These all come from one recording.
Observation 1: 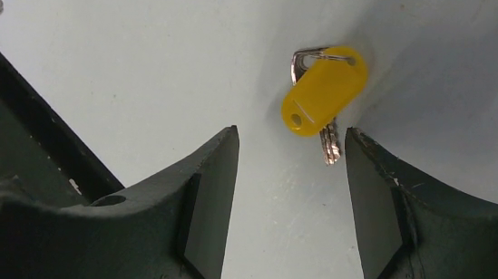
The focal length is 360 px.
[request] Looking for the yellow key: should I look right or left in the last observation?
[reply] right
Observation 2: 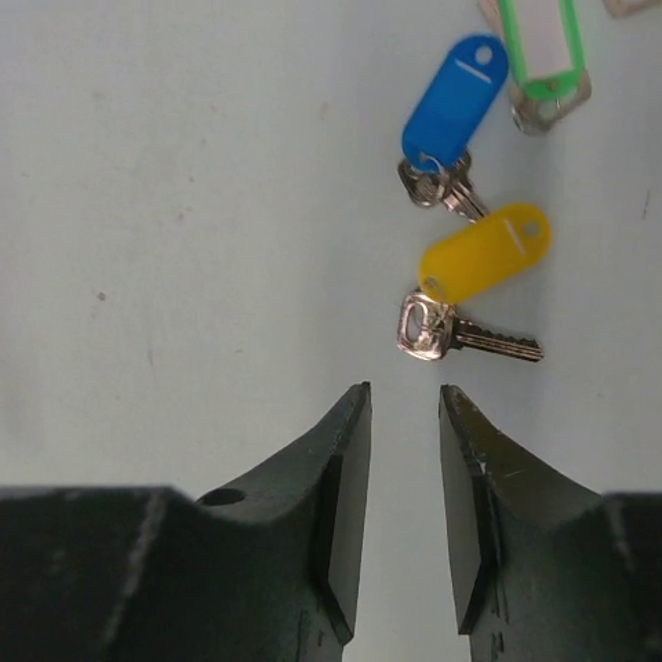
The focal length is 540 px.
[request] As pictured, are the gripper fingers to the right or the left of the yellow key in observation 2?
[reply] left
